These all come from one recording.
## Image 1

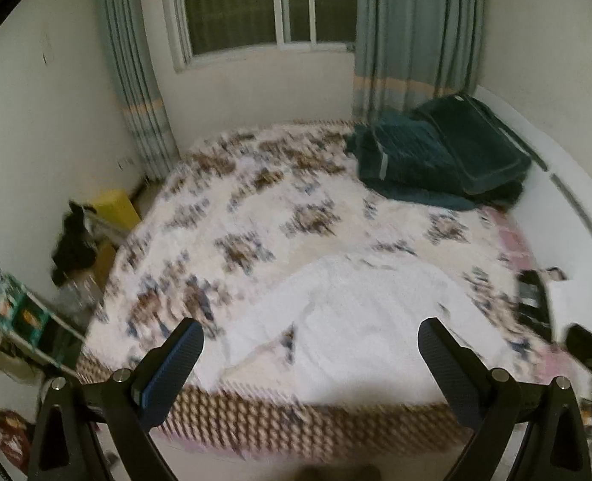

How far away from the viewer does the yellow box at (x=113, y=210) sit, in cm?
143.6cm
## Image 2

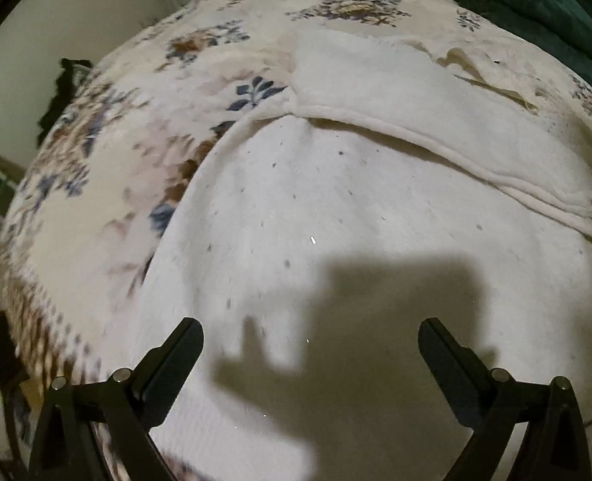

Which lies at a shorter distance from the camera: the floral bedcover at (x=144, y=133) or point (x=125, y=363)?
point (x=125, y=363)
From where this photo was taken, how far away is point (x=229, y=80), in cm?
28.5cm
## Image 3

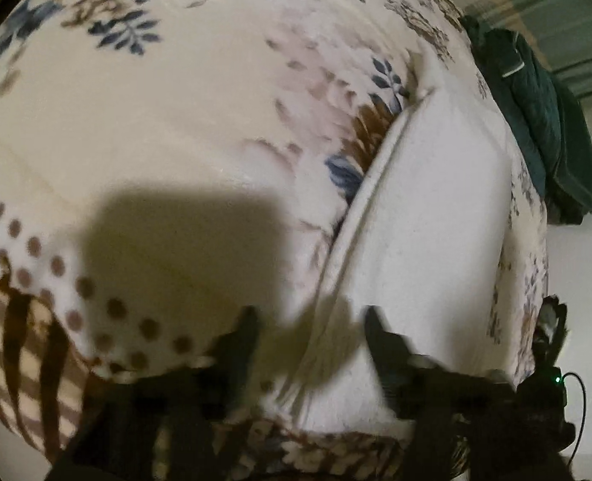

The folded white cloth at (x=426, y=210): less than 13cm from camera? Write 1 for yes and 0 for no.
0
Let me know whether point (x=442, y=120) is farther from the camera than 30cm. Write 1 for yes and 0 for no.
0
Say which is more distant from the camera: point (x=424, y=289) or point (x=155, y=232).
point (x=424, y=289)
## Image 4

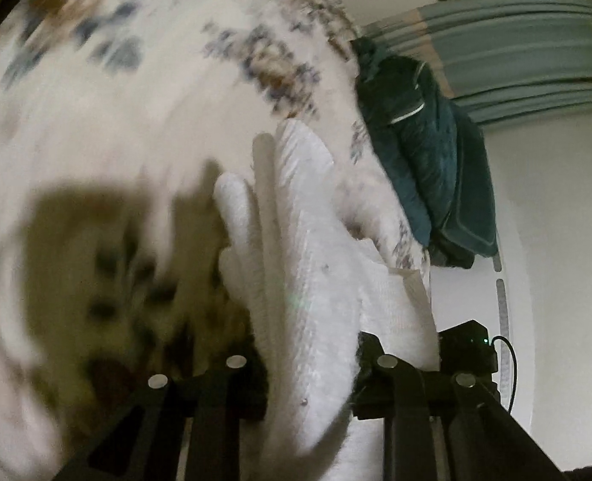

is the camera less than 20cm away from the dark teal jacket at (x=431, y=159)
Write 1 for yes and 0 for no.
0
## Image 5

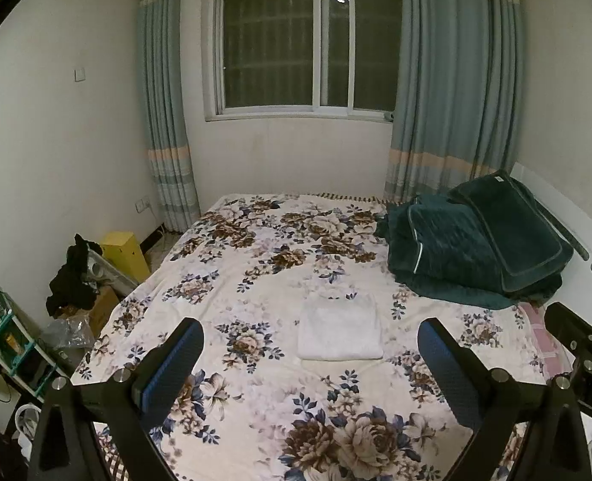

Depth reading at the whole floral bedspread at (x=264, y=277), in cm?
95.0cm
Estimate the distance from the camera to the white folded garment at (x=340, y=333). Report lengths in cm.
74.1cm
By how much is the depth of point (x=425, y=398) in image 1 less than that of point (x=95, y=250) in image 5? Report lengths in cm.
66.7cm
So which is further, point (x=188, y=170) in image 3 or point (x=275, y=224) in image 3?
point (x=275, y=224) in image 3
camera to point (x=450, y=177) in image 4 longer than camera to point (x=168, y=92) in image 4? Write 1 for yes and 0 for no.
1
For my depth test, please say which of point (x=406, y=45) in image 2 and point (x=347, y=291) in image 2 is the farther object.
point (x=406, y=45) in image 2
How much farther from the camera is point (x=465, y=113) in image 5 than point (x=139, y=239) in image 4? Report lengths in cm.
92.4cm
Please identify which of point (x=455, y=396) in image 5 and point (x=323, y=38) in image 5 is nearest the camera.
point (x=455, y=396) in image 5
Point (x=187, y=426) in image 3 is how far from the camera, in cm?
5.1cm
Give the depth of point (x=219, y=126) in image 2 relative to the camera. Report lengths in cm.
24.9cm
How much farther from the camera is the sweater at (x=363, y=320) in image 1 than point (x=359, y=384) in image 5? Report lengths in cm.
9.2cm
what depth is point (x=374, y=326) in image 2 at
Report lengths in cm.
13.7cm
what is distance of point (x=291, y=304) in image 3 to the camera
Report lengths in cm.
14.5cm
